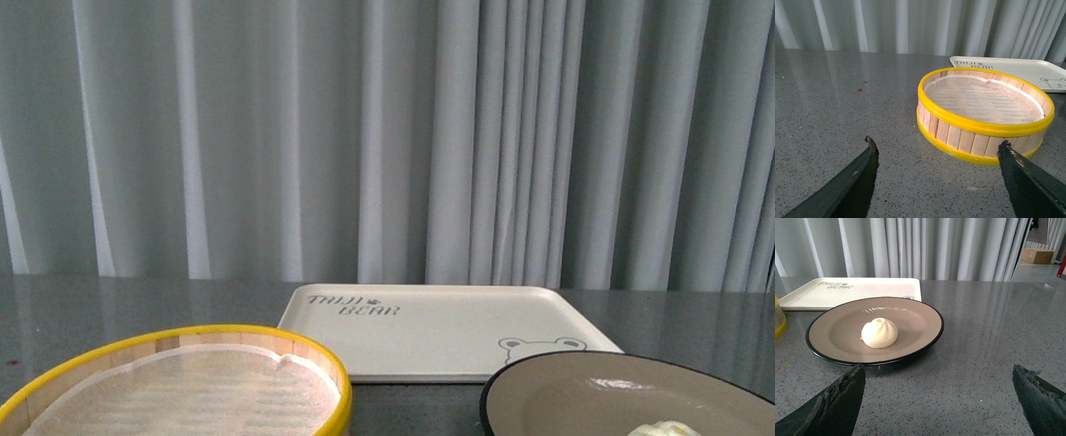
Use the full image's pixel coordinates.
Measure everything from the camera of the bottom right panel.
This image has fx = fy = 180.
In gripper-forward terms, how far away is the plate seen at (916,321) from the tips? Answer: Approx. 23.7 centimeters.
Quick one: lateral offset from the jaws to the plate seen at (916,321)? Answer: Left by 1.7 centimeters.
